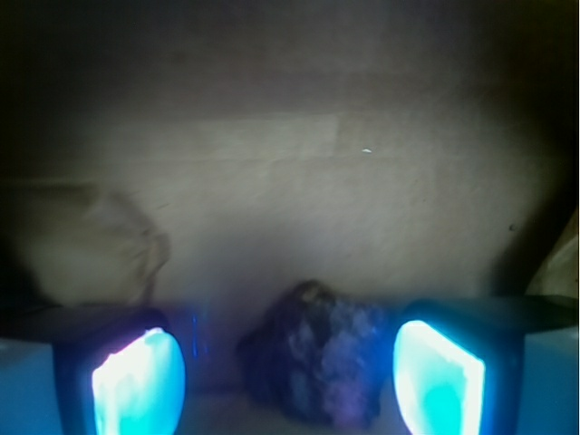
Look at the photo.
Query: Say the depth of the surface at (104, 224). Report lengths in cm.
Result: 7.1
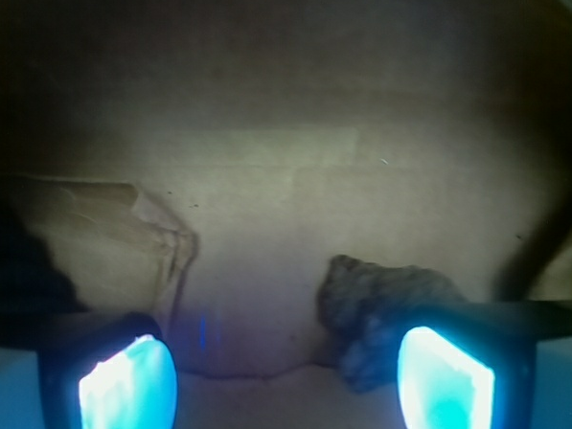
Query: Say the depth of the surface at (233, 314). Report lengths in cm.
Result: 8.9
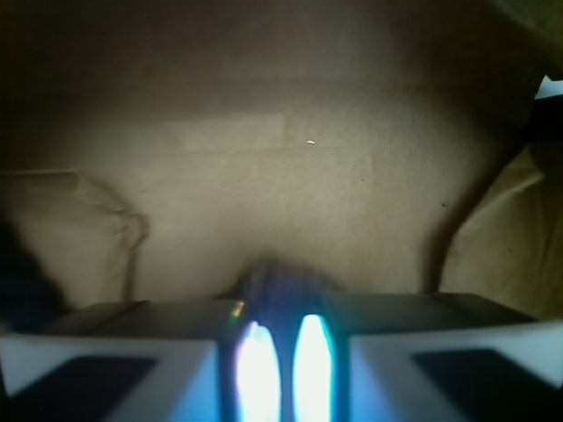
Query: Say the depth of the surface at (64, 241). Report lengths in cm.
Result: 8.4
